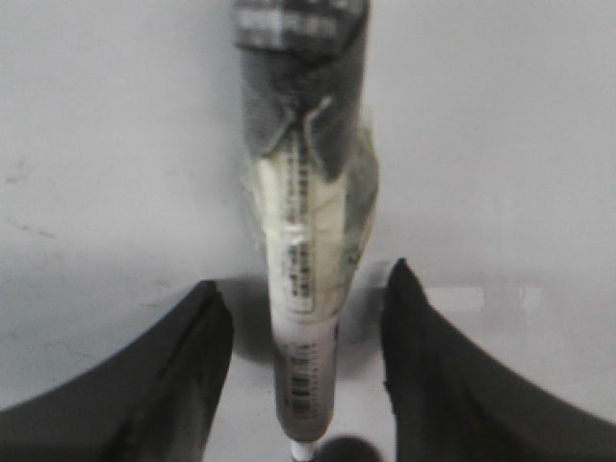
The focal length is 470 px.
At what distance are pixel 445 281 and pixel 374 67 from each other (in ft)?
0.20

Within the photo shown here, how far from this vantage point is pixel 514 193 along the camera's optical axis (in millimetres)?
114

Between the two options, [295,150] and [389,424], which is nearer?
[295,150]

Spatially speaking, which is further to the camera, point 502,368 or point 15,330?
point 15,330

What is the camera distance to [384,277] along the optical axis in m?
0.12

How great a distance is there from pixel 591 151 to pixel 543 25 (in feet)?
0.11

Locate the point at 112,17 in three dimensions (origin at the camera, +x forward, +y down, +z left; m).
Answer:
(0.090, -0.036, 0.037)

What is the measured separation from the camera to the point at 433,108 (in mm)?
103

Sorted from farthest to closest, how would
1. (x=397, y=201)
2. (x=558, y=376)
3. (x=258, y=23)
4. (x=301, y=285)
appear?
(x=558, y=376) > (x=397, y=201) > (x=301, y=285) > (x=258, y=23)

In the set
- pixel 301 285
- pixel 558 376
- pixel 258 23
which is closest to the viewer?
pixel 258 23

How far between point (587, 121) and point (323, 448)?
0.388 ft

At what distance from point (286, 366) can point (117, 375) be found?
38 millimetres

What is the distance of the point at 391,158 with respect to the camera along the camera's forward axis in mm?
108

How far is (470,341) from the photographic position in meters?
0.09

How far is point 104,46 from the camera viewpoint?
0.09 meters

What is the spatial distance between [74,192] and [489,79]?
0.309 feet

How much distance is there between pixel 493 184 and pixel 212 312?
0.07 metres

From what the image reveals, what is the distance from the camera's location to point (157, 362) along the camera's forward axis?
8.2 centimetres

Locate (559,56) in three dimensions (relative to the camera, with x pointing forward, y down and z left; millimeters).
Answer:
(100, -32, -53)

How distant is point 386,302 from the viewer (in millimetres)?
117

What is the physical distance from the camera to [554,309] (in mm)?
132

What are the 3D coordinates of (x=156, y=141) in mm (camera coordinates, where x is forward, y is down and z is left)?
(102, -15, 33)

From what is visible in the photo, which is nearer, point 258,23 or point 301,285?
point 258,23
